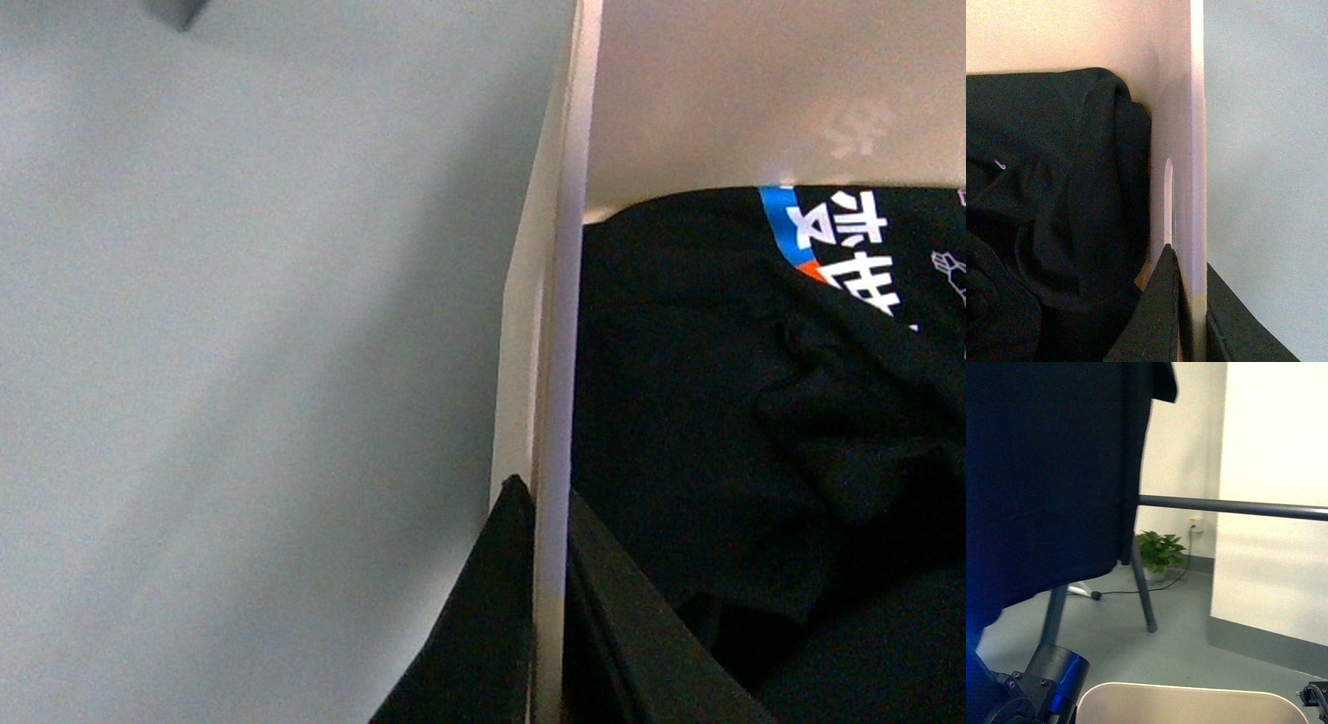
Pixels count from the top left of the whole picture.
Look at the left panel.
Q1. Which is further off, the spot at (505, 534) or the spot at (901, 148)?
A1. the spot at (901, 148)

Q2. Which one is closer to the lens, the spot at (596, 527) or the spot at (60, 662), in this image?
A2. the spot at (596, 527)

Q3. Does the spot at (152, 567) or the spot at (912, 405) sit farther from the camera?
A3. the spot at (152, 567)

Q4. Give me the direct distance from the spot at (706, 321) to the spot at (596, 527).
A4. about 21.0 cm

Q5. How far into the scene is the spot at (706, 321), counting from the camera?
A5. about 27.4 cm

